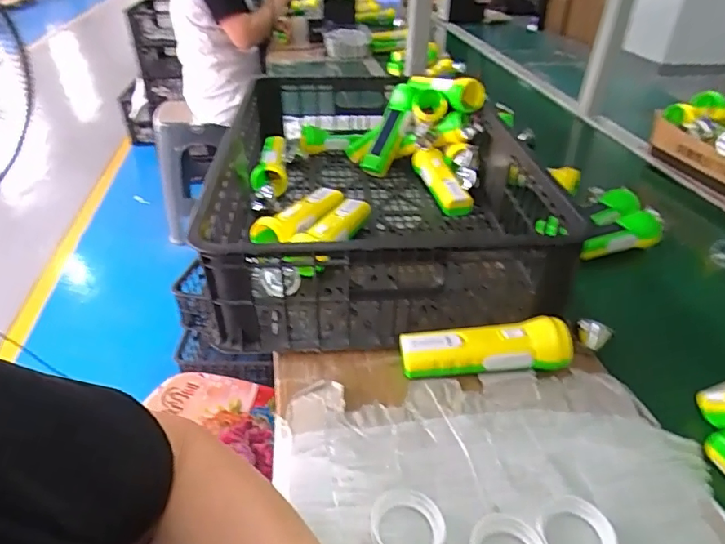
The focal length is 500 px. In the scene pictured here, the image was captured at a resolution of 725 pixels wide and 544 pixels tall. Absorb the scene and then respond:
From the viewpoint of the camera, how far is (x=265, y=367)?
133.8cm

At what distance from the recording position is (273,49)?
1258 millimetres

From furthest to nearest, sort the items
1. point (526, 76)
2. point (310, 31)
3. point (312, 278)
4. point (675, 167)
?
point (310, 31), point (526, 76), point (675, 167), point (312, 278)

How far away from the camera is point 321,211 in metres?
0.668

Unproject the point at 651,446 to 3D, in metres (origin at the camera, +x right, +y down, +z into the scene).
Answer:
(0.243, 0.146, 0.417)

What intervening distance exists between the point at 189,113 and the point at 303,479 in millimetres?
1436

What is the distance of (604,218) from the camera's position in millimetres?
651

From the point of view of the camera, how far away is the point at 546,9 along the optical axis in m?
1.815

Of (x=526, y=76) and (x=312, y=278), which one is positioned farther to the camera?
(x=526, y=76)

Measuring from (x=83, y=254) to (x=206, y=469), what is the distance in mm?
2450

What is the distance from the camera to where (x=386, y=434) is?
1.453ft

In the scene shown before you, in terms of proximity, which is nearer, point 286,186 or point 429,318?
point 429,318

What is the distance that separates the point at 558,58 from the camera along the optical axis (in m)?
1.114

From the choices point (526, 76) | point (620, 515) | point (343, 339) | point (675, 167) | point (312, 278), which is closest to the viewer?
point (620, 515)

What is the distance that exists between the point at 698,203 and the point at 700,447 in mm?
450

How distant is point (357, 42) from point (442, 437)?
104.8 centimetres

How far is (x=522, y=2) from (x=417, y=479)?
1778mm

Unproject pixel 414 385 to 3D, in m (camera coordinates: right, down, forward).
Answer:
(0.051, 0.111, 0.488)

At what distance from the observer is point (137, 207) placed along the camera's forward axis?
206.7 cm

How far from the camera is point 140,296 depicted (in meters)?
2.156

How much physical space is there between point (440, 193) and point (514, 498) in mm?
448

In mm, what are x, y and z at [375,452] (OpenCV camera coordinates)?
(11, 154, 425)
